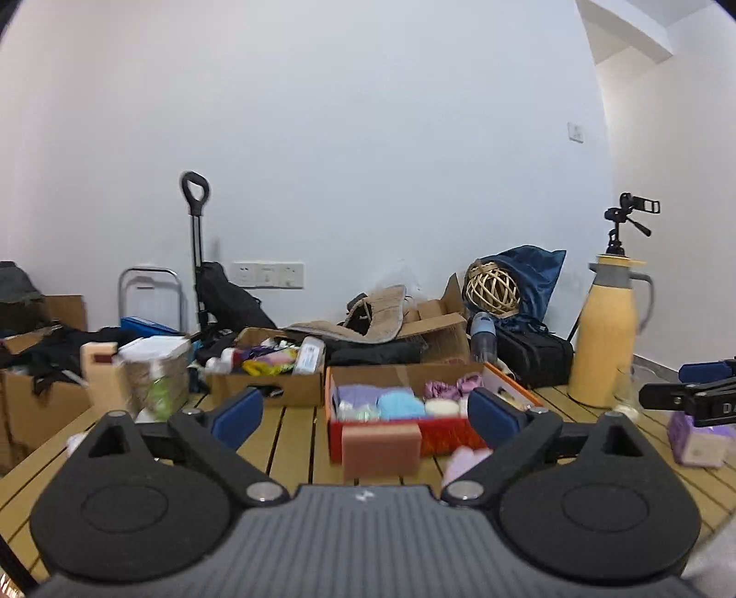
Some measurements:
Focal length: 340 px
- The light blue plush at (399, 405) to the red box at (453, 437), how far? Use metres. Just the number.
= 0.120
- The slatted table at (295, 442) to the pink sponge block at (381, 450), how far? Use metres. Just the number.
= 0.160
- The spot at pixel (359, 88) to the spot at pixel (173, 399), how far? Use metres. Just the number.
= 1.151
